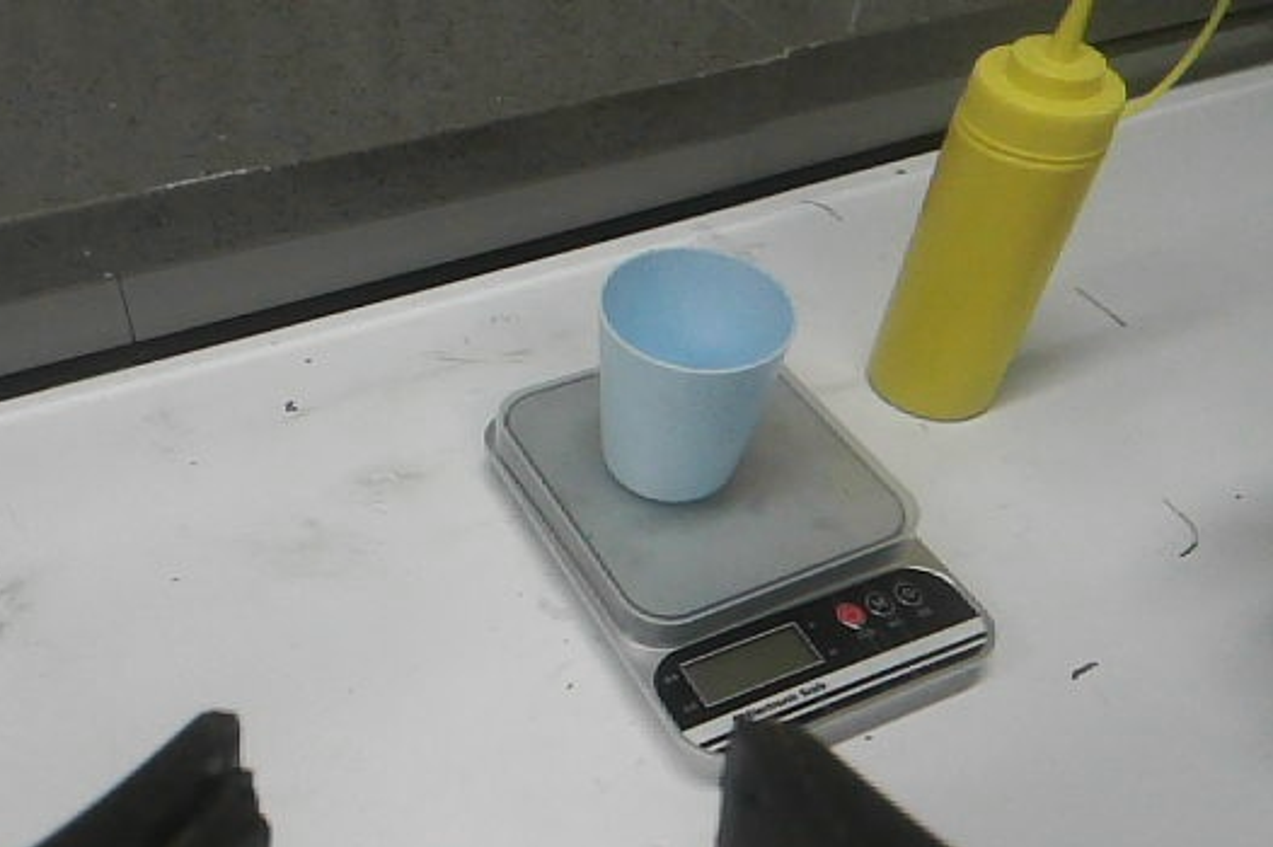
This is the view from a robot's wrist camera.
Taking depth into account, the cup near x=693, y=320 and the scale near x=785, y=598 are 11.8 centimeters apart.
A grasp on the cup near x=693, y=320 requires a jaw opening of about 6.5 centimeters.
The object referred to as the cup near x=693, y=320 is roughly 9.8 centimeters long.
